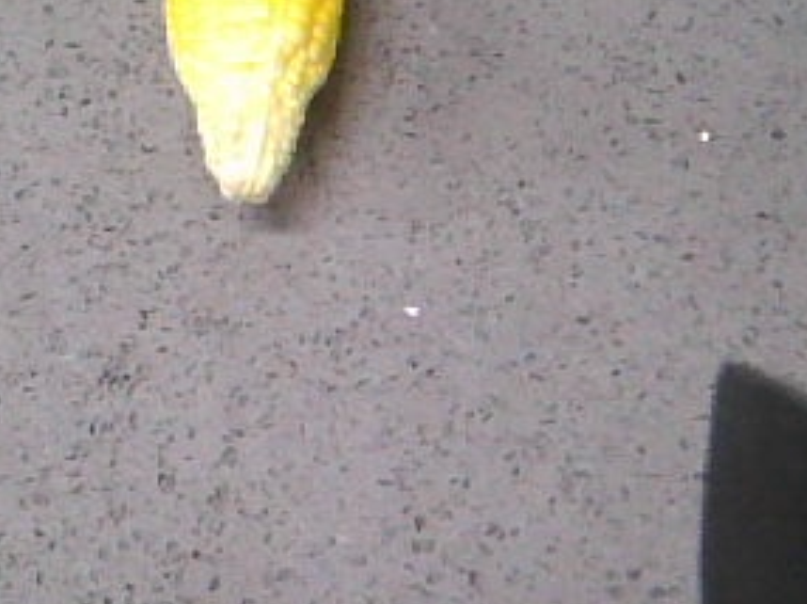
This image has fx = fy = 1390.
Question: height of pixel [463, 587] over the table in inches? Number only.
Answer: 0.0

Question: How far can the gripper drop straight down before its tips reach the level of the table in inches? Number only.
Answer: 6.4

